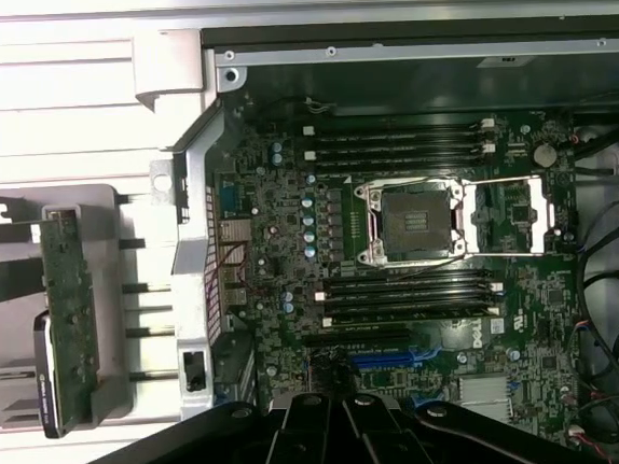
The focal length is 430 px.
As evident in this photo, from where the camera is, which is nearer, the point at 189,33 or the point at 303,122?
the point at 189,33

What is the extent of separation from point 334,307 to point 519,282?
0.529 ft

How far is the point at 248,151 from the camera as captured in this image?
0.35 m

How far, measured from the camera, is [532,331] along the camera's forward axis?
14.32 inches

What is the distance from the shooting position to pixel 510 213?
0.36 m

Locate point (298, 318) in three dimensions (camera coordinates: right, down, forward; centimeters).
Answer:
(-1.0, 7.3, 35.9)

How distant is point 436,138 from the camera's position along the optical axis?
35.6 centimetres

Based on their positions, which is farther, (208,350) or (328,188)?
(328,188)

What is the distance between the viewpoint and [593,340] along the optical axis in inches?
14.58

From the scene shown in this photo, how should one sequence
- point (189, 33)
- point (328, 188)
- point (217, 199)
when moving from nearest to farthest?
point (189, 33), point (217, 199), point (328, 188)

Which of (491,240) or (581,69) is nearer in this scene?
(581,69)

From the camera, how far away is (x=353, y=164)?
14.03 inches

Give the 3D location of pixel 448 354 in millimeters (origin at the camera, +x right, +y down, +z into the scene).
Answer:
(119, 106, 362)

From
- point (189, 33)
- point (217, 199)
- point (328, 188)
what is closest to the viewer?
point (189, 33)

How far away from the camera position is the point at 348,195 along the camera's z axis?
35.7 centimetres

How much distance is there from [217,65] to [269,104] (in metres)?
0.09

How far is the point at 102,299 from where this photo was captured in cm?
36.8

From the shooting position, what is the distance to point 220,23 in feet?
1.22

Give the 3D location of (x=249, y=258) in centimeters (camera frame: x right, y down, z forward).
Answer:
(-5.0, 2.3, 35.4)

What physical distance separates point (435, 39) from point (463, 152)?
163mm

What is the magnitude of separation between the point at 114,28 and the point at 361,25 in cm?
26.5

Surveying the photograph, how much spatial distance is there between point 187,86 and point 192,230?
0.07 m

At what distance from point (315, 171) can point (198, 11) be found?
0.17m
